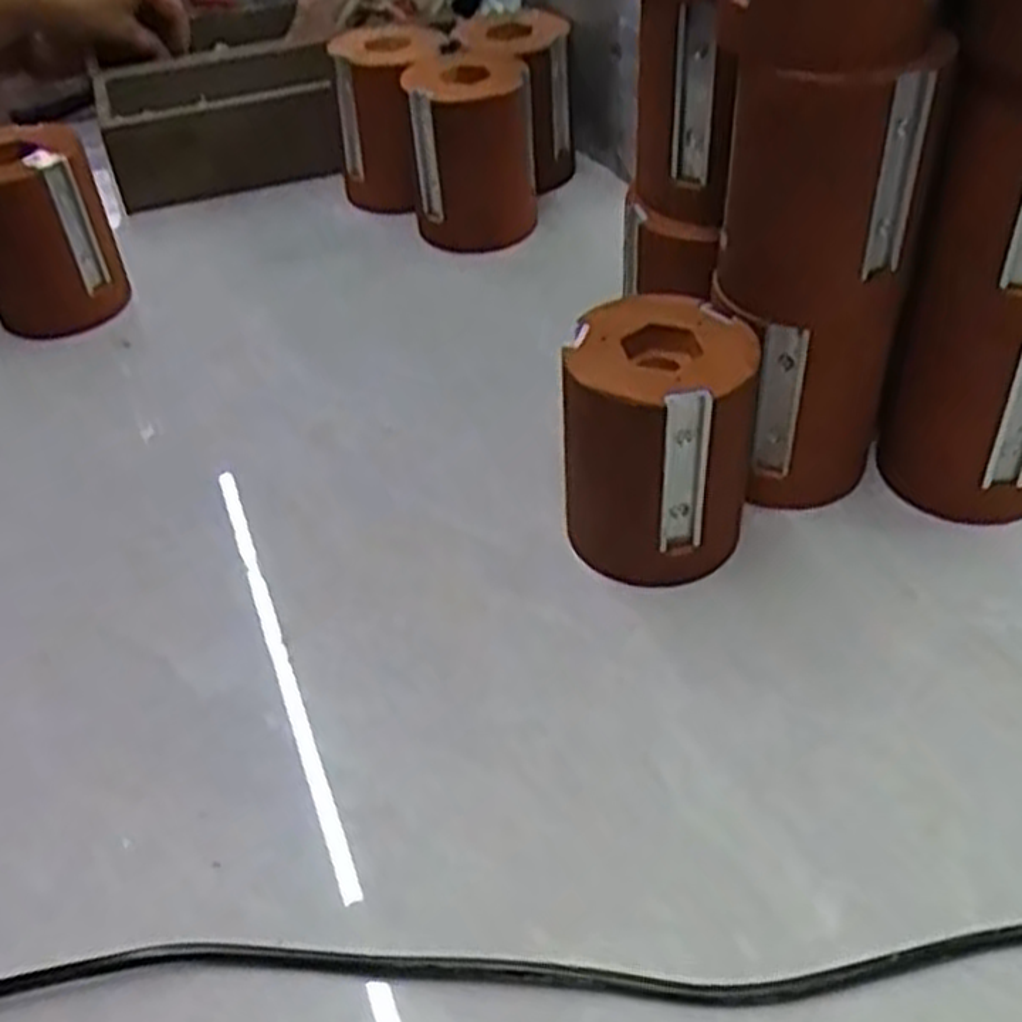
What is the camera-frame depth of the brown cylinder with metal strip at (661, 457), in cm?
46.2
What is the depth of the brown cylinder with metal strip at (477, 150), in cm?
68.1
